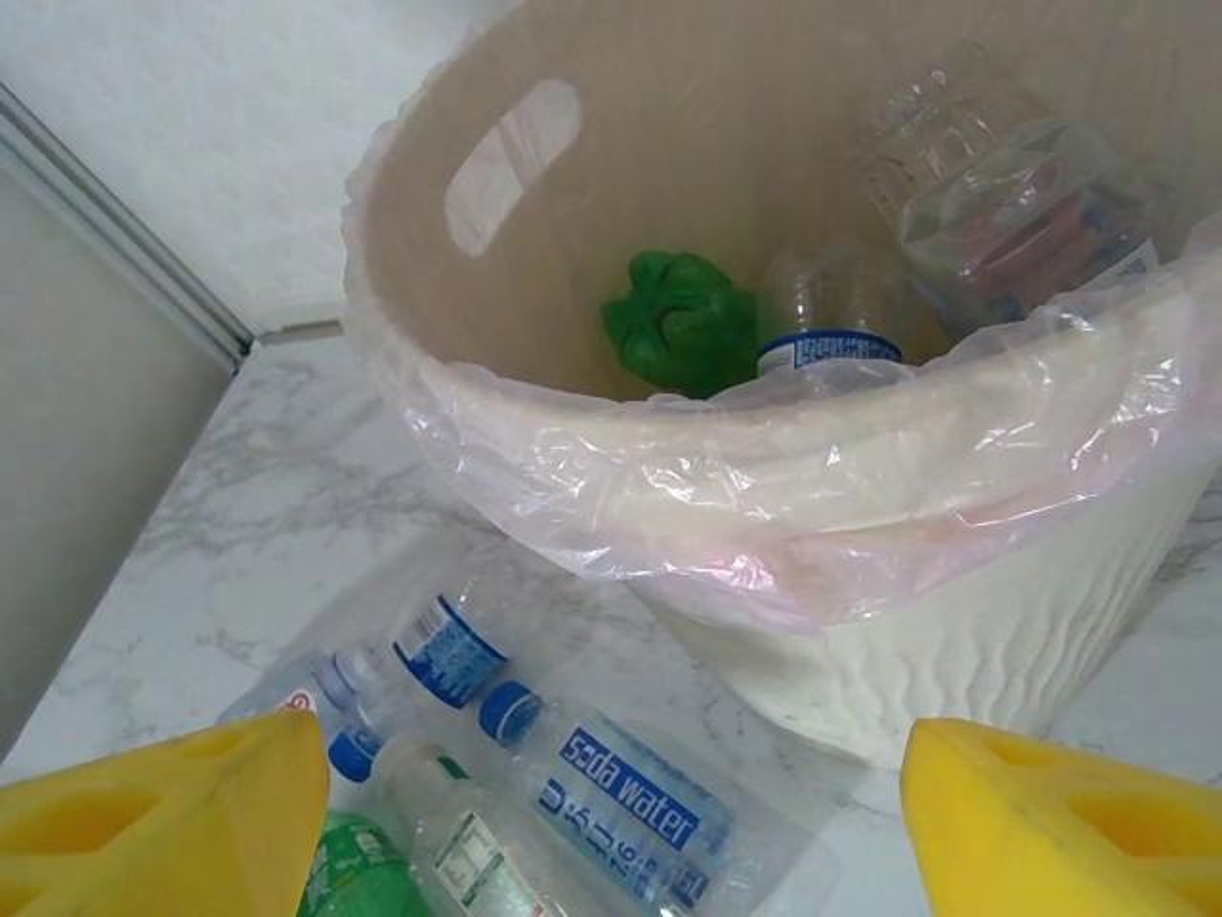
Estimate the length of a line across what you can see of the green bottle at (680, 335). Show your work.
Actual span ≈ 5.8 cm
Edge pixels: (653, 382), (721, 269)
Span in the image = √((721 - 653)² + (382 - 269)²) = 132 px
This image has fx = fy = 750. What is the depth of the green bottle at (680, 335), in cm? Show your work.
Depth = focal length × actual span / span in the image = 750 × 5.8 / 132 = 33.0 cm
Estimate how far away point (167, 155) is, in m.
0.667
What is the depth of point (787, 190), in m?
0.356
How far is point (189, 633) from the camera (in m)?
0.587
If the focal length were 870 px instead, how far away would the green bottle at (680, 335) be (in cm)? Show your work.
Depth = focal length × actual span / span in the image = 870 × 5.8 / 132 = 38.2 cm
